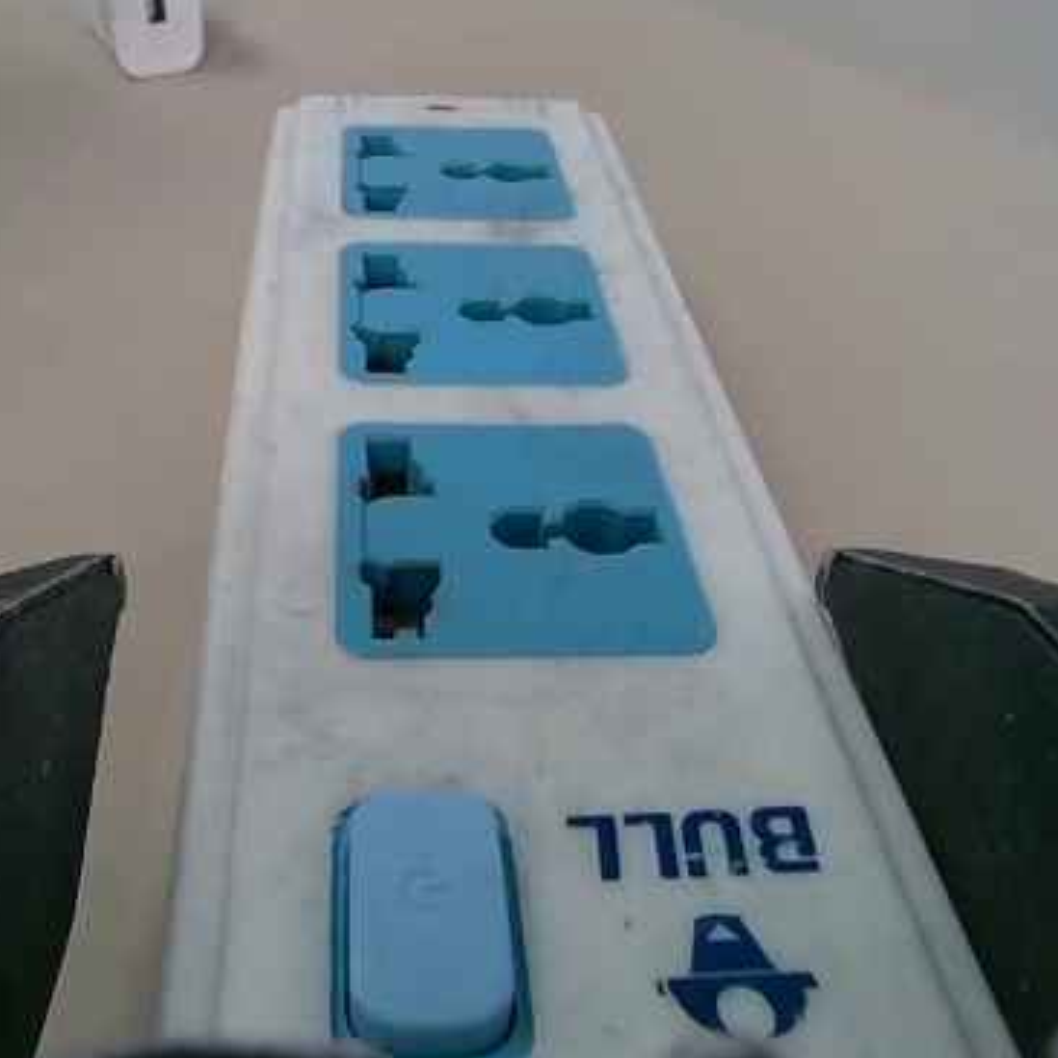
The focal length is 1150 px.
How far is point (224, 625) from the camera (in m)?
0.094
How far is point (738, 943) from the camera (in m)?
0.074
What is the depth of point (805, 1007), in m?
0.071
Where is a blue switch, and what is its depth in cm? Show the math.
Pixel: (429, 943)
Opposite edges: (343, 933), (513, 920)
Apparent size = √((513 − 343)² + (933 − 920)²) = 170 px
Physical size ≈ 1.1 cm
Distance from the camera = focal length × physical size ÷ apparent size = 1150 × 1.1 ÷ 170 = 7.4 cm
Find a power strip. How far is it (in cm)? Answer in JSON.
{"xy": [544, 813], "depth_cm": 8.1}
